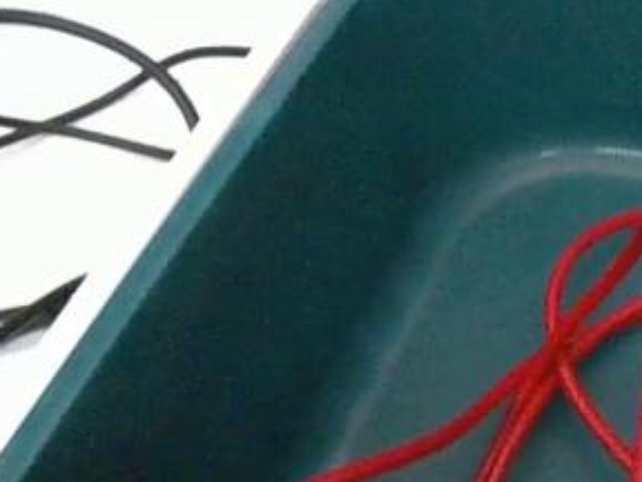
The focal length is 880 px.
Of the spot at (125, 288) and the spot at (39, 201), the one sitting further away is the spot at (39, 201).
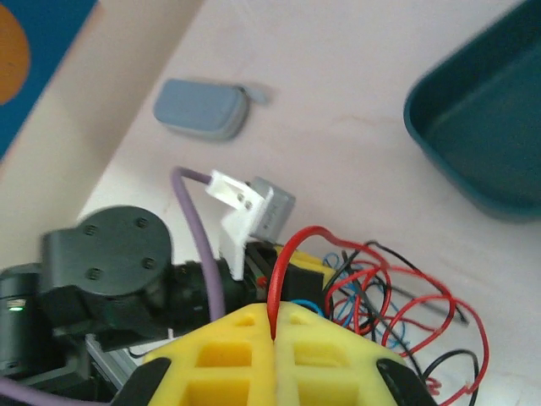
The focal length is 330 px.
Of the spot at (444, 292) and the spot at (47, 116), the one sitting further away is the spot at (47, 116).
